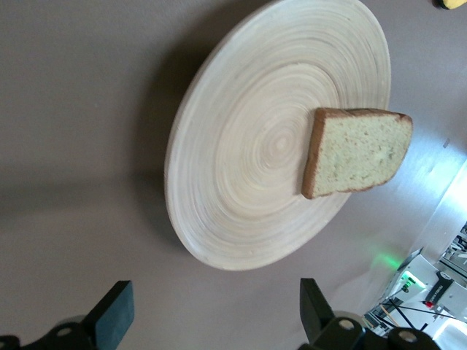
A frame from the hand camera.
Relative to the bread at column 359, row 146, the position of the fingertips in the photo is lower.
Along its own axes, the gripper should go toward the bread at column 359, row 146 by 16 centimeters right and 9 centimeters up.
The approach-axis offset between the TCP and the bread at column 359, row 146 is 19 centimeters.
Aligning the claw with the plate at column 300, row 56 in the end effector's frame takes 7 centimeters right and 17 centimeters up.
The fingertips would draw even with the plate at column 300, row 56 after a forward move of 12 centimeters.
